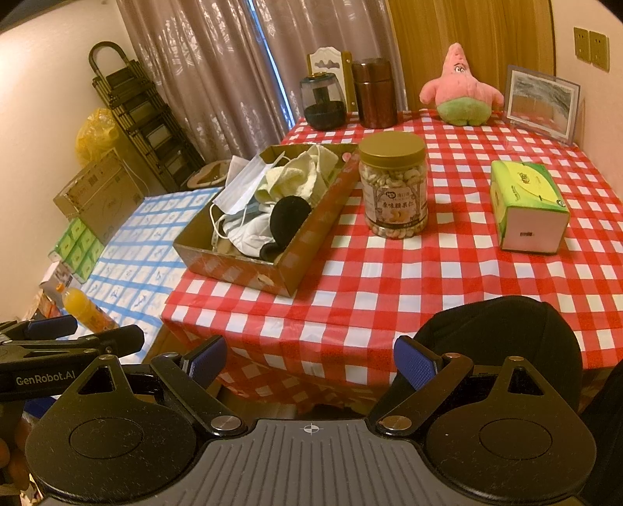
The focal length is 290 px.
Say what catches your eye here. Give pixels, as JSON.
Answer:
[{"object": "black cap", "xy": [502, 331]}]

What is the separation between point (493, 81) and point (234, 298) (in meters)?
0.902

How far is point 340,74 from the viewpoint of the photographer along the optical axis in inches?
44.13

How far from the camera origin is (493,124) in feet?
1.987

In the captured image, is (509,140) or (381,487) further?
(509,140)

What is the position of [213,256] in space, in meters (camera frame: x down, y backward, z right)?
(-0.016, -0.399, -0.139)

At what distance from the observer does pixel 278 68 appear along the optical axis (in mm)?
1502

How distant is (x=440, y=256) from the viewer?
37.1 cm

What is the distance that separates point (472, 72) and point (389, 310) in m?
0.775

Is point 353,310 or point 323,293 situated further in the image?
point 323,293

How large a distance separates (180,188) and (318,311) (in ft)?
7.004

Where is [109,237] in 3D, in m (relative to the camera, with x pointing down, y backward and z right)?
(-0.167, -1.325, -1.110)

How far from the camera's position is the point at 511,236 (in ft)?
1.051

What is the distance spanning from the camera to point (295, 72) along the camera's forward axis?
1.510m

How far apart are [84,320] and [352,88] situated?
55.41 inches

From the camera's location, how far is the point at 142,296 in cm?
91.8

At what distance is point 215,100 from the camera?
1.755m

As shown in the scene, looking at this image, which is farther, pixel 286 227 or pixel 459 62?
pixel 459 62
